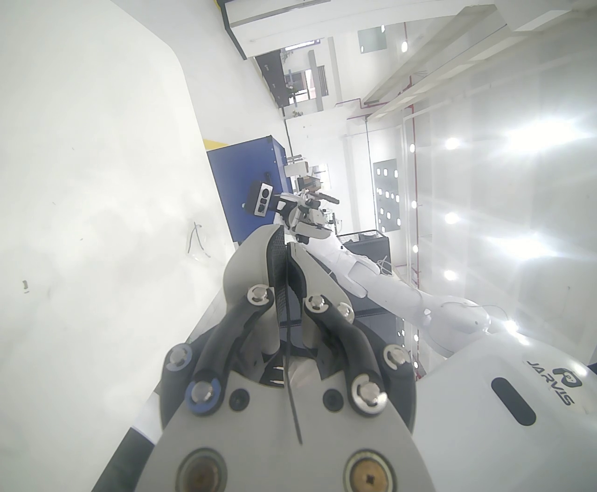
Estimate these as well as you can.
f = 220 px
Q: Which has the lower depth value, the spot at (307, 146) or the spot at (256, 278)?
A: spot at (256, 278)
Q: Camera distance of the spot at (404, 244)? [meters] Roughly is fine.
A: 6.6
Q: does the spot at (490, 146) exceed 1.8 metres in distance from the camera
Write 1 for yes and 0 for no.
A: 1
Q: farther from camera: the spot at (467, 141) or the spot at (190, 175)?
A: spot at (467, 141)
